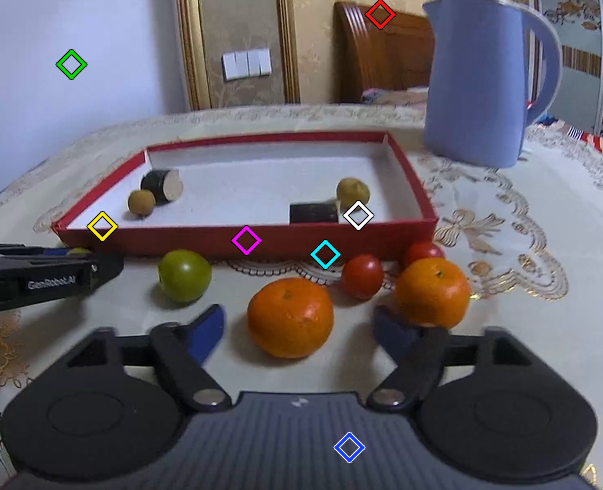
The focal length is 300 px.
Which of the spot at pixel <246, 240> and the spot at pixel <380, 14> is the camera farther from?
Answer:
spot at pixel <380, 14>
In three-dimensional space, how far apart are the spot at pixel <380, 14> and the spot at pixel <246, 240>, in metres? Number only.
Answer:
1.381
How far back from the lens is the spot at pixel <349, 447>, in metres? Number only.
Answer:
0.045
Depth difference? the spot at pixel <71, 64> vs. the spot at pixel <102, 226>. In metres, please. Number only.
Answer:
0.389
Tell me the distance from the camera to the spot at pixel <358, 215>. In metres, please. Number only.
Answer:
0.256
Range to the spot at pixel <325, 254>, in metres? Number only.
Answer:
0.207
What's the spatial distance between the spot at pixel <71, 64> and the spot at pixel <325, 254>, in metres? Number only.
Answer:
1.088
